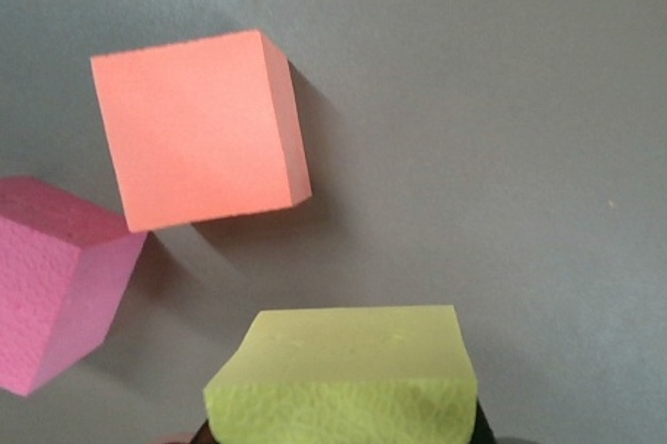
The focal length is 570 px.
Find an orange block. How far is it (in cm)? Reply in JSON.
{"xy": [202, 127], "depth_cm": 19.6}
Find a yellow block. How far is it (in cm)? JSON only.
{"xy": [340, 427], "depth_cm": 12.4}
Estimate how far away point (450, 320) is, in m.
0.16
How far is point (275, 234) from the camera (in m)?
0.26
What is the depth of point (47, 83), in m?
0.25
